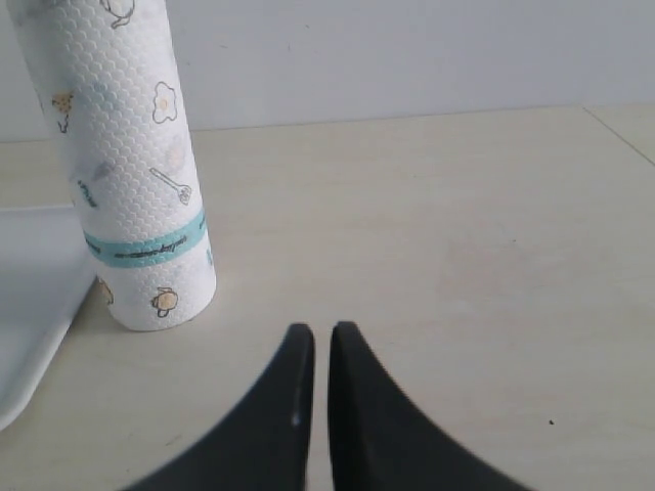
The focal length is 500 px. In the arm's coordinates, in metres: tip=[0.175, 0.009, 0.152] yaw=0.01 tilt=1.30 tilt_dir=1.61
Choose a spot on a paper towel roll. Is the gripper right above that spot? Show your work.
Paper towel roll: at (98, 55)
Going straight down, the gripper lands: below the image
Offset right in the image ≈ -0.118 m
Offset up in the image ≈ 0.193 m
Image right, in the arm's axes = (cos(yaw), sin(yaw)) = (cos(0.01), sin(0.01)) = (1.000, 0.010)
Image up, in the arm's axes = (-sin(yaw), cos(yaw)) = (-0.010, 1.000)
Move = offset right · image right + offset up · image up = -0.118 · (1.000, 0.010) + 0.193 · (-0.010, 1.000) = (-0.120, 0.192) m
Target = tip + move = (0.175, 0.009) + (-0.120, 0.192) = (0.055, 0.201) m
Length of the move = √((-0.120)² + 0.192²) = 0.226 m
Lined up (within 0.02 m)? 0.226 ≥ 0.02, so no
